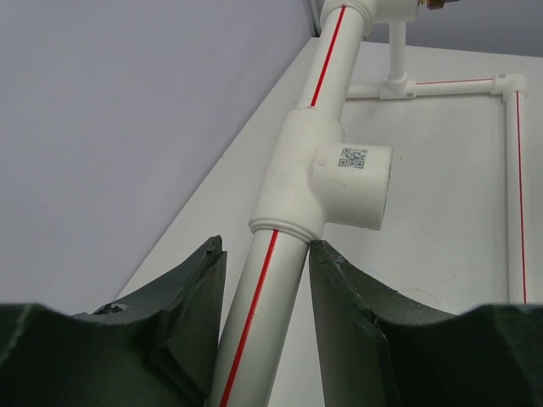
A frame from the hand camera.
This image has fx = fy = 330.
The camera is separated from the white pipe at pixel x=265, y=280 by 11.8 cm.
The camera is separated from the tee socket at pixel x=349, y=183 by 12.4 cm.
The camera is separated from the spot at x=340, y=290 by 8.9 cm.
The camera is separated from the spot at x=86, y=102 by 40.3 cm.
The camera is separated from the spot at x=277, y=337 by 11.7 cm.
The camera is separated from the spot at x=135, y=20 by 41.8 cm.
